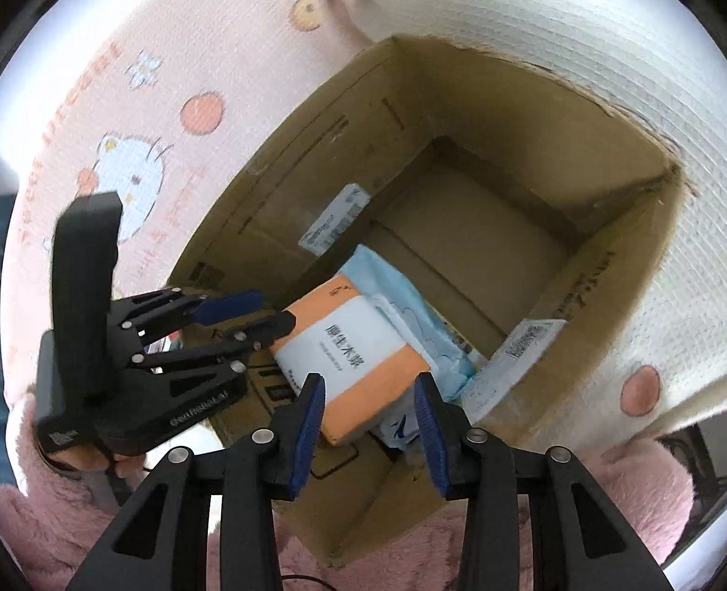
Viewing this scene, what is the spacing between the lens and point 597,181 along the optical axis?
0.161 meters

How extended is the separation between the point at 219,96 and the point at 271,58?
107mm

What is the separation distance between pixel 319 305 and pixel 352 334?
0.039m

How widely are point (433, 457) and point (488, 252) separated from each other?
0.832 feet

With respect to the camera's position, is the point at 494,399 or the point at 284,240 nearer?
the point at 494,399

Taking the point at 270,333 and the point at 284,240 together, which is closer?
the point at 270,333

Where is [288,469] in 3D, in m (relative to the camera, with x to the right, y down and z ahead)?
(-0.020, 0.046, 0.067)

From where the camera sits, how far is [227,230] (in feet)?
0.769

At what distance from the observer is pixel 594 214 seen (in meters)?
0.190

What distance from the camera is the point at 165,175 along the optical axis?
0.374 meters

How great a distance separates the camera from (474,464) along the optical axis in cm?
6.6

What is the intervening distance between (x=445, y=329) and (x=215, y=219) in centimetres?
22.0

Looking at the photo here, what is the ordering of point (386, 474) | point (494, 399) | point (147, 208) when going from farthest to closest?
point (147, 208)
point (386, 474)
point (494, 399)

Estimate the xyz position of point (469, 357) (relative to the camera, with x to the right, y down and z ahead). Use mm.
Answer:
(101, 58, 262)

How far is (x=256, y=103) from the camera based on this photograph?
0.388 m

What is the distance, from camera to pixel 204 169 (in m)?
0.406

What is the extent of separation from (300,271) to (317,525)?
24.9cm

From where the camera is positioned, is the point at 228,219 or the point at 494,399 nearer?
the point at 494,399

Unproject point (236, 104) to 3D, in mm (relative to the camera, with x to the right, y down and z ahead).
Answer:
(-209, -316, 375)

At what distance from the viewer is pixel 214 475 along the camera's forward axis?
0.201 feet

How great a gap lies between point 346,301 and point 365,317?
0.069ft

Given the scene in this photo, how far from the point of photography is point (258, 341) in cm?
18.8

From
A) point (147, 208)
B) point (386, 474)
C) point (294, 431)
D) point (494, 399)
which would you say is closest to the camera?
point (294, 431)
